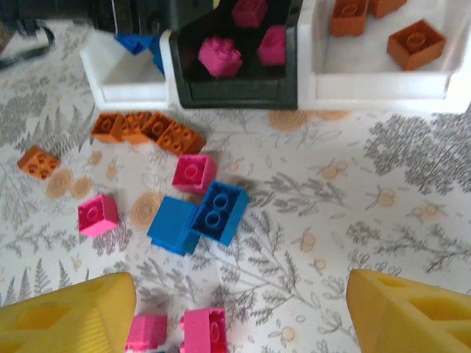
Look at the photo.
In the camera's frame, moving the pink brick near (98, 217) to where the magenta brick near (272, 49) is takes 172 mm right, 166 mm up and 2 mm back.
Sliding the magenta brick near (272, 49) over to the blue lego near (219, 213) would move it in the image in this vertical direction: down.
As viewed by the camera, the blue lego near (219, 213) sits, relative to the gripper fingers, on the left.
